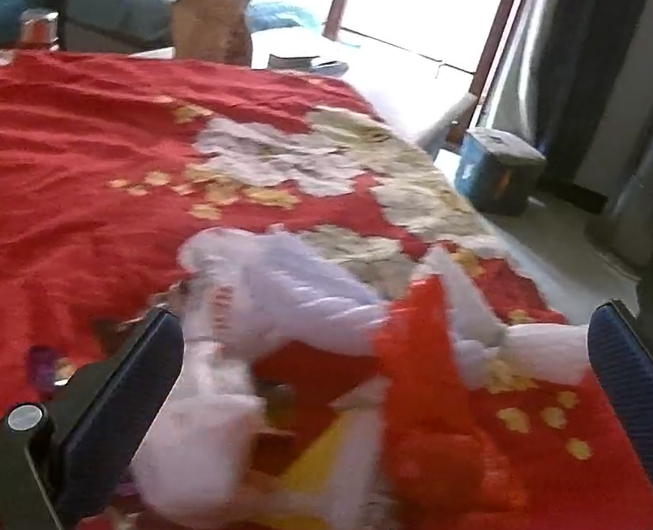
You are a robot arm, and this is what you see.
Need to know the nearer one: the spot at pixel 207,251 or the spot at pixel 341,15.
The spot at pixel 207,251
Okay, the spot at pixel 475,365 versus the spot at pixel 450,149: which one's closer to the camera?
The spot at pixel 475,365
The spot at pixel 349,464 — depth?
Approx. 20 centimeters
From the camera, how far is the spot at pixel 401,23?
Approx. 220 centimeters
